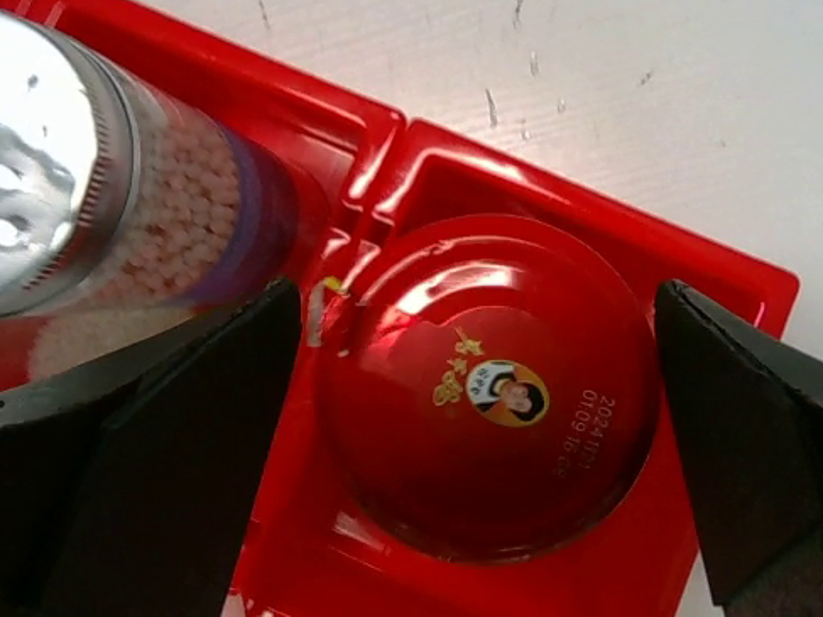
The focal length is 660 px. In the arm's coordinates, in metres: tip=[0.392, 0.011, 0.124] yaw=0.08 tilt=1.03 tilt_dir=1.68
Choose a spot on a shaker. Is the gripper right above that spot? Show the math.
Shaker: at (31, 186)
Going straight down, the gripper lands at: (476, 294)
Offset right in the image ≈ -0.076 m
Offset up in the image ≈ 0.017 m
Image right, in the arm's axes = (cos(yaw), sin(yaw)) = (cos(0.08), sin(0.08)) = (0.997, 0.080)
Image up, in the arm's axes = (-sin(yaw), cos(yaw)) = (-0.080, 0.997)
Move = offset right × image right + offset up × image up = -0.076 × (0.997, 0.080) + 0.017 × (-0.080, 0.997) = (-0.077, 0.011) m
Target = tip + move = (0.392, 0.011) + (-0.077, 0.011) = (0.315, 0.022) m
Length of the move = √((-0.077)² + 0.011²) = 0.078 m
Lined up (within 0.02 m)? 0.078 ≥ 0.02, so no
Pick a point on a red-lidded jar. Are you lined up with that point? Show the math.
Red-lidded jar: at (487, 381)
Going straight down, the gripper lands at: (476, 294)
Offset right in the image ≈ 0.004 m
Offset up in the image ≈ -0.016 m
Image right, in the arm's axes = (cos(yaw), sin(yaw)) = (cos(0.08), sin(0.08)) = (0.997, 0.080)
Image up, in the arm's axes = (-sin(yaw), cos(yaw)) = (-0.080, 0.997)
Move = offset right × image right + offset up × image up = 0.004 × (0.997, 0.080) + (-0.016) × (-0.080, 0.997) = (0.005, -0.016) m
Target = tip + move = (0.392, 0.011) + (0.005, -0.016) = (0.397, -0.005) m
Length of the move = √(0.005² + (-0.016)²) = 0.017 m
Lined up (within 0.02 m)? 0.017 < 0.02, so yes
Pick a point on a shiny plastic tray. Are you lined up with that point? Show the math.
Shiny plastic tray: at (715, 271)
Going straight down, the gripper lands at: (476, 294)
Offset right in the image ≈ 0.063 m
Offset up in the image ≈ 0.008 m
Image right, in the arm's axes = (cos(yaw), sin(yaw)) = (cos(0.08), sin(0.08)) = (0.997, 0.080)
Image up, in the arm's axes = (-sin(yaw), cos(yaw)) = (-0.080, 0.997)
Move = offset right × image right + offset up × image up = 0.063 × (0.997, 0.080) + 0.008 × (-0.080, 0.997) = (0.062, 0.013) m
Target = tip + move = (0.392, 0.011) + (0.062, 0.013) = (0.454, 0.024) m
Length of the move = √(0.062² + 0.013²) = 0.063 m
Lined up (within 0.02 m)? 0.063 ≥ 0.02, so no
